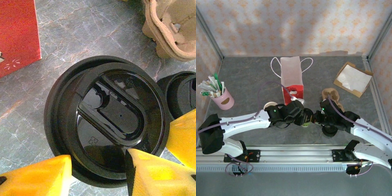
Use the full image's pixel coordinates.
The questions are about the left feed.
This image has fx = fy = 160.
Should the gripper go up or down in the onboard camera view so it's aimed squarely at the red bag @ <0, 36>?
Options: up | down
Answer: up
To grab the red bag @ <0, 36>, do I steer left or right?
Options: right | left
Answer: left
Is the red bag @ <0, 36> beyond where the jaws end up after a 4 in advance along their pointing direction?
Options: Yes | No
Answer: No
